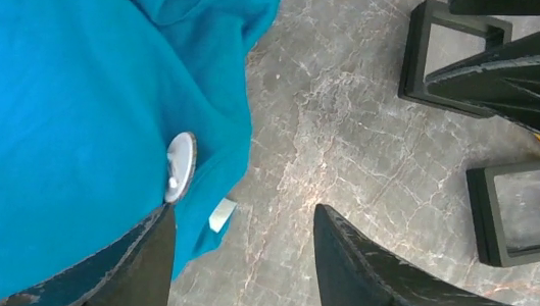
What depth would a depth sensor at the camera report for pixel (184, 26), in millimeters?
Answer:
It's roughly 287 millimeters from the lens.
What is the distance between the camera and pixel (21, 143), in millimeters?
Answer:
That's 252 millimeters.
Report the depth value at pixel (14, 91). Answer in millimeters.
Answer:
256 millimeters, roughly.
What's the range from the camera to pixel (303, 7), in millimeters?
Answer:
That's 313 millimeters.
How far away from the viewer does pixel (34, 159) sit, in millimeters?
Answer:
Somewhere near 252 millimeters.
Does pixel (489, 88) or pixel (242, 9) sit farther from the camera?
Answer:
Farther: pixel (242, 9)
